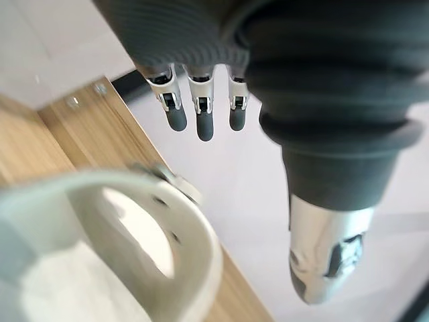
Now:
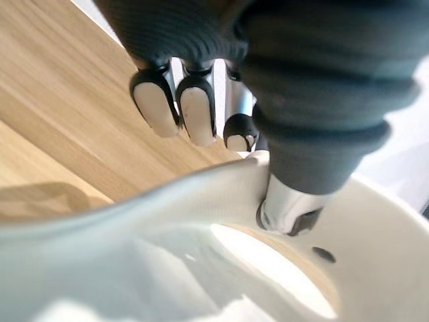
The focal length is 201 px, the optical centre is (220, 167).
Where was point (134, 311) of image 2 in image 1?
out of view
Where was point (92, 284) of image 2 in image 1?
out of view
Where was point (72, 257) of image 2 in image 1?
out of view
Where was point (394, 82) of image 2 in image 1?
on the gripper
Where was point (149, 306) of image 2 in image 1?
out of view
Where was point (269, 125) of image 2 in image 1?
on the gripper
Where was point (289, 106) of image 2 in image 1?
on the gripper
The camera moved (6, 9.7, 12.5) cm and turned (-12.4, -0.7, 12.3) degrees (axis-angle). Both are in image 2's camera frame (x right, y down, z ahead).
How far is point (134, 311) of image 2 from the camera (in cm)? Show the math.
In image 1: out of view, so can't triangulate
Estimated depth ≈ 11.4 cm
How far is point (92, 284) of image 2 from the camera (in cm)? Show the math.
In image 1: out of view, so can't triangulate
Estimated depth ≈ 10.6 cm
